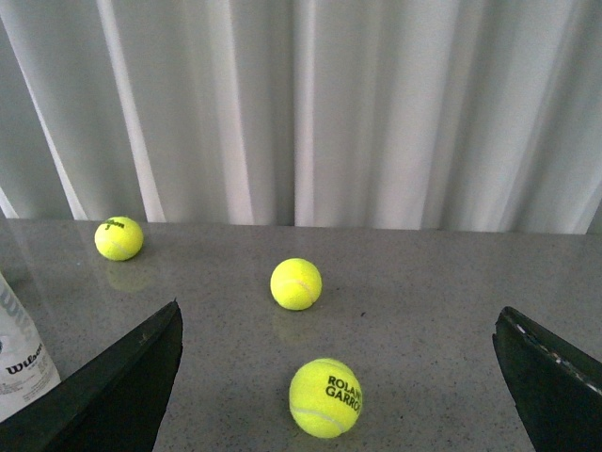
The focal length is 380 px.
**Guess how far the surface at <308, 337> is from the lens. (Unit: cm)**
About 46.1cm from the camera.

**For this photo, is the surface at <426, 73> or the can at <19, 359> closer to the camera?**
The can at <19, 359>, I think.

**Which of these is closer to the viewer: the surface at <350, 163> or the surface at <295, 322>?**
The closer one is the surface at <295, 322>.

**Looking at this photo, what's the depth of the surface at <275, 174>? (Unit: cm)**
That's 67.6cm.

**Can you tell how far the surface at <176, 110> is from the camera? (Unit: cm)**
I'd say 62.0cm.

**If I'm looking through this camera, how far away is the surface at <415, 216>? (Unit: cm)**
69.0cm.

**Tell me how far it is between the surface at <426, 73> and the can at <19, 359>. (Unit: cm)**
~58.8cm

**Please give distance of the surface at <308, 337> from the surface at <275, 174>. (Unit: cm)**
32.2cm or so.

